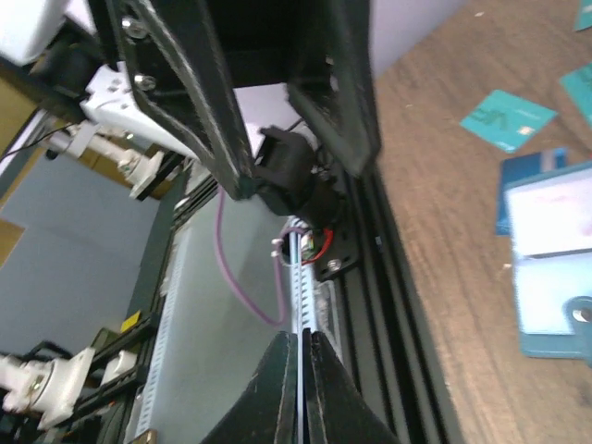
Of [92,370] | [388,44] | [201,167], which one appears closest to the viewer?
[388,44]

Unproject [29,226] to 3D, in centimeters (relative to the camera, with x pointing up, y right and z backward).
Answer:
(-3.6, -225.5, -303.8)

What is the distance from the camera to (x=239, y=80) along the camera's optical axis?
0.524ft

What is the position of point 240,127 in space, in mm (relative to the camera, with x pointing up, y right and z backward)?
(25, -14, -96)

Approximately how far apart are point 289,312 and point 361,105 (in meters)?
0.398

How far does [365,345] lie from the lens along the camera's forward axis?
0.370 metres

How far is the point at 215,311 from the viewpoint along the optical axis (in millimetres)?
612

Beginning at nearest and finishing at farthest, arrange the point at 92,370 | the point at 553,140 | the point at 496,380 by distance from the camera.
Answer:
the point at 496,380 → the point at 553,140 → the point at 92,370

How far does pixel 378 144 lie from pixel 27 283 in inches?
137.88

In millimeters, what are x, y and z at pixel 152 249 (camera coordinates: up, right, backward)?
(-265, -1374, -3482)

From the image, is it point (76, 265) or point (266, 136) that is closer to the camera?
point (266, 136)

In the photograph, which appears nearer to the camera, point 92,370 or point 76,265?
point 92,370

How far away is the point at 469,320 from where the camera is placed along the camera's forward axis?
310 mm

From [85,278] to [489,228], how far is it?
3.455m

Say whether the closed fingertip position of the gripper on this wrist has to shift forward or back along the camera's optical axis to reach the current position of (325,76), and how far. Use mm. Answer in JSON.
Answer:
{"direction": "forward", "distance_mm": 57}

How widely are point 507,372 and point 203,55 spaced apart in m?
0.301

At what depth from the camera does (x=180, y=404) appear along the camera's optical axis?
555 millimetres

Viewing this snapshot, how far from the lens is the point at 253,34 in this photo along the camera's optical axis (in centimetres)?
14.6

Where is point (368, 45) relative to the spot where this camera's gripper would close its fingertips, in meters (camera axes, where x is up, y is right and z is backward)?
(0.089, 0.022, -0.017)

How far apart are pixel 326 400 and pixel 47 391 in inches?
39.88

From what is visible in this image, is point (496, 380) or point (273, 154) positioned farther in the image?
point (273, 154)

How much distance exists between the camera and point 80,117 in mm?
404

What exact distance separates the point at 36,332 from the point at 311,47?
11.076 feet

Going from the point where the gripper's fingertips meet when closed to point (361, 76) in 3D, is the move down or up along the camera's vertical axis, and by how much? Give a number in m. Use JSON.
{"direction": "up", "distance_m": 0.079}

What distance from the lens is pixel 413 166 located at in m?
0.446

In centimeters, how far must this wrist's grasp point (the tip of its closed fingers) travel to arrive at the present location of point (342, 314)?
32.8

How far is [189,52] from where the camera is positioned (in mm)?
94
